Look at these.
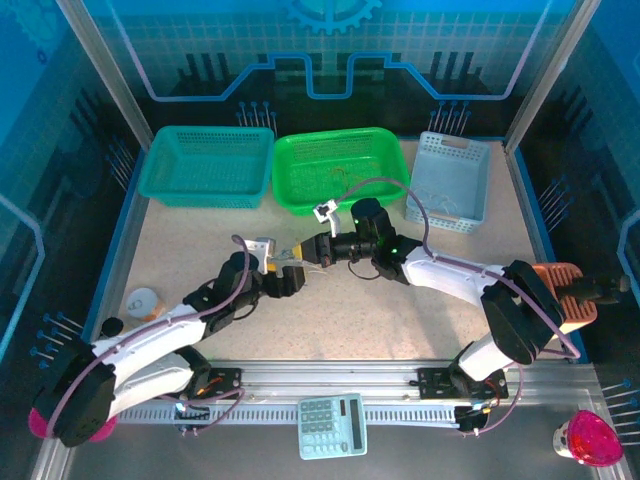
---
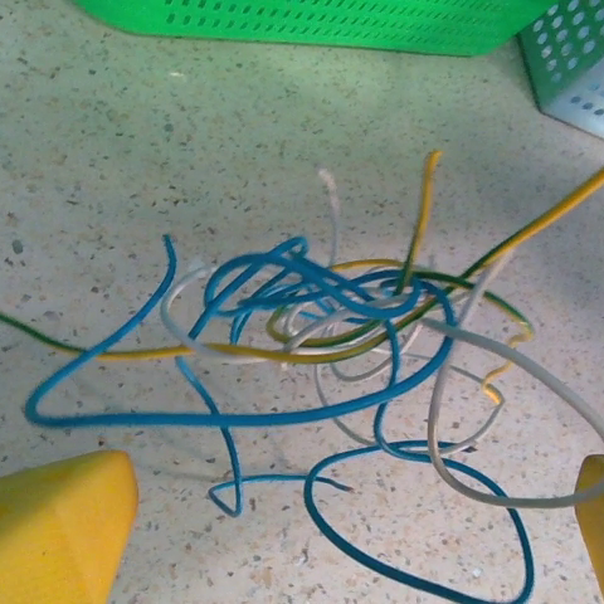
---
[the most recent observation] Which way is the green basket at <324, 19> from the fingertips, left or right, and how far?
left 0.7 inches
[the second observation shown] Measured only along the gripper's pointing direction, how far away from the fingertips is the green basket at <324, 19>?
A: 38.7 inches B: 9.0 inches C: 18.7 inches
B
